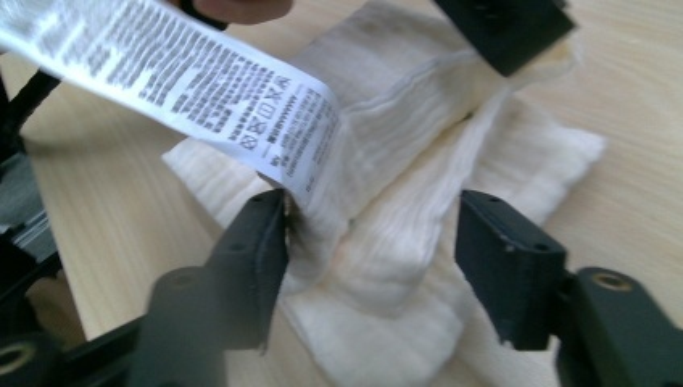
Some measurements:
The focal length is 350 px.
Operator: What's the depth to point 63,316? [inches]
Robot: 10.0 in.
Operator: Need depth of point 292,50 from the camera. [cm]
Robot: 22.8 cm.
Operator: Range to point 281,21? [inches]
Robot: 9.8 in.
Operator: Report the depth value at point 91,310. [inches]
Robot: 6.3 in.
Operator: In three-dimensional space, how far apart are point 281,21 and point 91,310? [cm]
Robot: 21.2 cm.
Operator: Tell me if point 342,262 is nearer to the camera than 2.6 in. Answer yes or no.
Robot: No.
